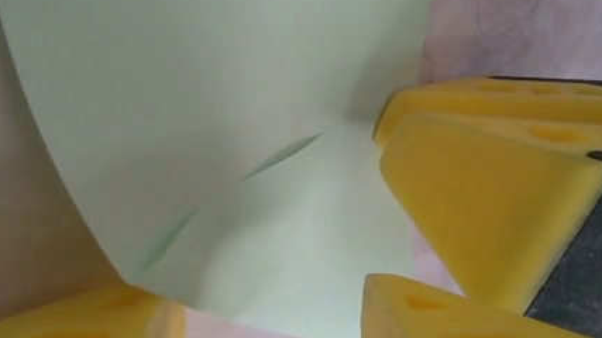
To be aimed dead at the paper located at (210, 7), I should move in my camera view up.
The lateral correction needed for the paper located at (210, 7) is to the left.
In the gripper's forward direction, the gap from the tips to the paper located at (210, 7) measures 16 mm.
